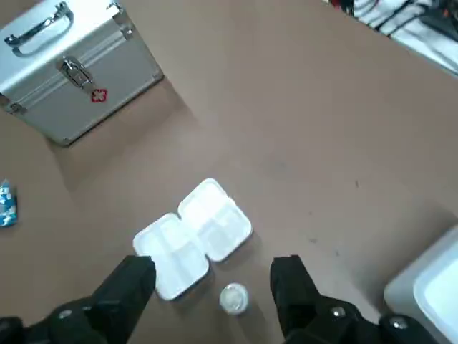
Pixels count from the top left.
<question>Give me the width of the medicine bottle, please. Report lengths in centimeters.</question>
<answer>3.4 centimetres.</answer>
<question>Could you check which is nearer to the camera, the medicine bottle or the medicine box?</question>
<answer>The medicine bottle.</answer>
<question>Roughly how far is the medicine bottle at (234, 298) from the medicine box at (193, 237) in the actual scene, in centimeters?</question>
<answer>11.1 centimetres.</answer>
